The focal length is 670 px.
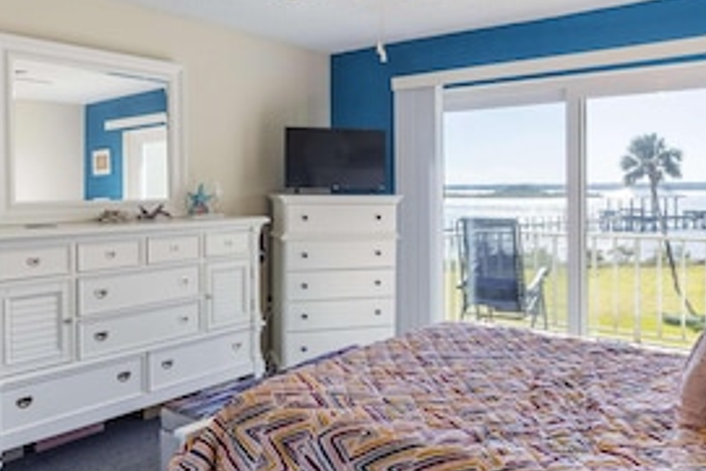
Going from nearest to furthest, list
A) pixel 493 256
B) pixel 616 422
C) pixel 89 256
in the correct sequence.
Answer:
pixel 616 422
pixel 89 256
pixel 493 256

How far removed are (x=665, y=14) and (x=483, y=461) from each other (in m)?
3.00

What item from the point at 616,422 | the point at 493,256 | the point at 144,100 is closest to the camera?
the point at 616,422

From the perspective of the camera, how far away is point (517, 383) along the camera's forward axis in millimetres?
2253

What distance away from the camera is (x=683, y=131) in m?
3.72

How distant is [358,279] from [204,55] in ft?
5.81

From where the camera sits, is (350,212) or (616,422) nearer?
(616,422)

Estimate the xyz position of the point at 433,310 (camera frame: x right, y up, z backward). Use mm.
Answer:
(595, -519, -4782)

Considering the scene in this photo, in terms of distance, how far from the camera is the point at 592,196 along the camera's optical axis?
13.5ft

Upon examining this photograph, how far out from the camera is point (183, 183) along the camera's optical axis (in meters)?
4.19

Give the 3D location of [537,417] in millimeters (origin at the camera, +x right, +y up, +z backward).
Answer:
(544, -520, -1952)

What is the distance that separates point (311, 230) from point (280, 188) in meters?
0.58

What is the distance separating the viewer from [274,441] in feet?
6.54

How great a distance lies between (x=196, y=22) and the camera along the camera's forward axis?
4196 mm

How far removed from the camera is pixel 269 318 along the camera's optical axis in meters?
4.78

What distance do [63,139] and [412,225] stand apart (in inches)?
91.5

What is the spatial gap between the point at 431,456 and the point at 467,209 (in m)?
3.19

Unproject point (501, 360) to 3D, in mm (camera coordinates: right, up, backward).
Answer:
(566, -458, -2515)

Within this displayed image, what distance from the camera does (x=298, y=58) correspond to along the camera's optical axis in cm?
496

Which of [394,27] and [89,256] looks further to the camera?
[394,27]

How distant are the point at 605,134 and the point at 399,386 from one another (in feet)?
8.27

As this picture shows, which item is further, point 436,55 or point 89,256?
point 436,55

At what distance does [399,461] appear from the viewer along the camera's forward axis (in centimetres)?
175
